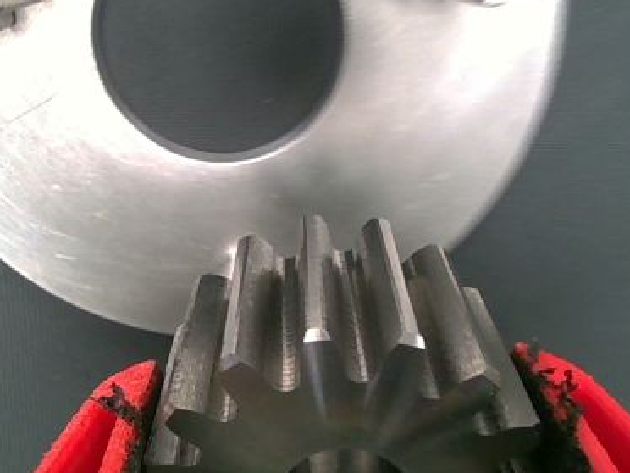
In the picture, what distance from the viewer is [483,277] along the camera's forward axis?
162mm

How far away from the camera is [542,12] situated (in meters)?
0.130

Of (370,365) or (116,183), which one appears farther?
(116,183)

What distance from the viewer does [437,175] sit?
5.60 inches

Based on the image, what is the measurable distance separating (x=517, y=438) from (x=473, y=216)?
75 mm

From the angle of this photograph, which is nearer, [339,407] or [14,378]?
[339,407]

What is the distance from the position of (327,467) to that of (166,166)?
0.239ft

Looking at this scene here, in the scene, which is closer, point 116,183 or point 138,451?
point 138,451

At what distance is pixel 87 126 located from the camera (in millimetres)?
130

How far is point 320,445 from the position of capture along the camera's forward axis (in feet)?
0.254

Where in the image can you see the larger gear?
(337, 417)

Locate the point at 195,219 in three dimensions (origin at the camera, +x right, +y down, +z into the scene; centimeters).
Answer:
(-2.6, -0.4, 14.1)

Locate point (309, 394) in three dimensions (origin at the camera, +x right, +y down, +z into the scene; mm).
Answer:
(-1, 18, 74)

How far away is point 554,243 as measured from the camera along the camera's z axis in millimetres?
160

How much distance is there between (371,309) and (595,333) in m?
0.115

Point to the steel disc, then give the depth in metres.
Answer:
(49, 182), 0.134 metres

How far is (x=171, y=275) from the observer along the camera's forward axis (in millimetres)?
146

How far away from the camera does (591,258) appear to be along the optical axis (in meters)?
0.163

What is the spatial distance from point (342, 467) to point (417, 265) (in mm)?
29
